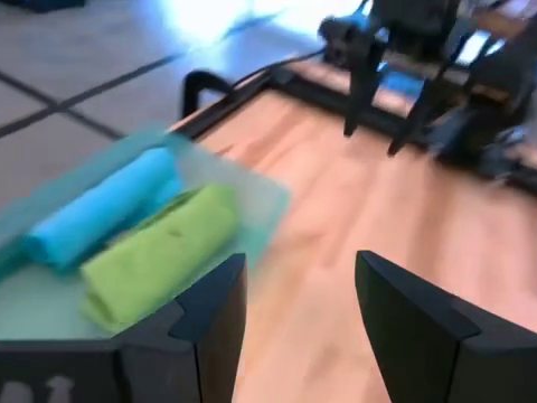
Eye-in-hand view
How long is a straight line from the fingertips to the green towel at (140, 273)? Reply in plain English.

Something like 21.3 cm.

